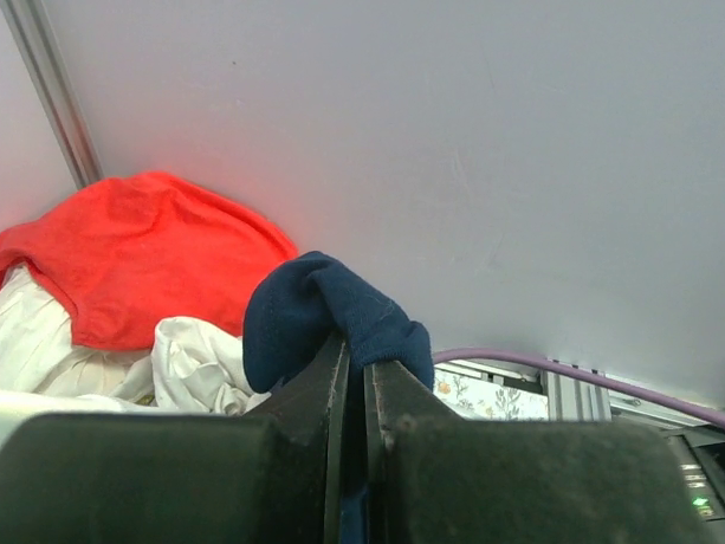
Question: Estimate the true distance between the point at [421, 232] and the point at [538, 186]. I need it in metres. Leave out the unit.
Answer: 0.161

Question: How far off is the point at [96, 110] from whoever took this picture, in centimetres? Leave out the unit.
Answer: 61.6

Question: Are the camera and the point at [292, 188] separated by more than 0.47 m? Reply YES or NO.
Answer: YES

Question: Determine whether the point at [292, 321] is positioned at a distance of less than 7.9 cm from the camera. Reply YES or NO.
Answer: NO

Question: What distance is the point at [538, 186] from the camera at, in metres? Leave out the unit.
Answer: 0.536

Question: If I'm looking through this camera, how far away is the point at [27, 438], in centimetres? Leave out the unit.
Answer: 3.4

